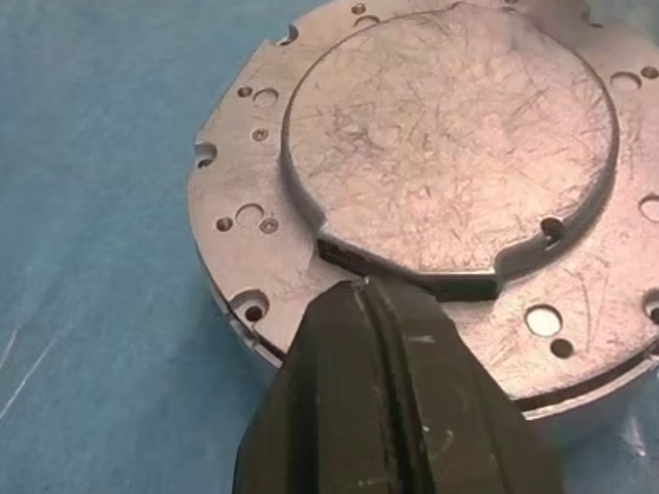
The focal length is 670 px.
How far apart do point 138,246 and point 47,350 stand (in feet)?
0.107

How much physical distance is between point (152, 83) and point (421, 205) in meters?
0.114

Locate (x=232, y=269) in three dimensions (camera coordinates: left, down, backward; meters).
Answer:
(0.017, 0.004, -0.115)

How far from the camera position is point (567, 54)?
5.02 inches

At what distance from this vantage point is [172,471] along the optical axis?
126 millimetres

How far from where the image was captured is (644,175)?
0.382 feet

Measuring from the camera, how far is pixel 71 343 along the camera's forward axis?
0.141 meters

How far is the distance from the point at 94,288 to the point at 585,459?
0.108 meters

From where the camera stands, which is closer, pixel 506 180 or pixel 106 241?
pixel 506 180

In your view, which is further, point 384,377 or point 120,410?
point 120,410

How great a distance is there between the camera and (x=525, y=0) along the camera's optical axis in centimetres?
13.9

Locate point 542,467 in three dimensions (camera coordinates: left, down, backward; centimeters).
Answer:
(-2.0, 2.1, -6.4)

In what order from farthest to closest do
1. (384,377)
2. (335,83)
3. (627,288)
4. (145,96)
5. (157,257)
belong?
(145,96) → (157,257) → (335,83) → (627,288) → (384,377)

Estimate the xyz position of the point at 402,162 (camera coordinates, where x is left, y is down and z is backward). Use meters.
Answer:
(-0.013, -0.015, -0.117)

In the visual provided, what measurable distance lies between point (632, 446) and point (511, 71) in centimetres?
7.2

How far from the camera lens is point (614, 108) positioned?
12.1cm

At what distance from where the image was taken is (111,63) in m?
0.199

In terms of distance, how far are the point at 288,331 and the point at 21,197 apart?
99 millimetres

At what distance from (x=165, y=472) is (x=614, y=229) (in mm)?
92

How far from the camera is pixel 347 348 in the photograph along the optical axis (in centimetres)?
7.4

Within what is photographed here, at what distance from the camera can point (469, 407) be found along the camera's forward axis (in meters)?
0.066

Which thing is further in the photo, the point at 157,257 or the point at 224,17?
the point at 224,17

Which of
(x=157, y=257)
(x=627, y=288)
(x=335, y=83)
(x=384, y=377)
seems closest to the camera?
(x=384, y=377)
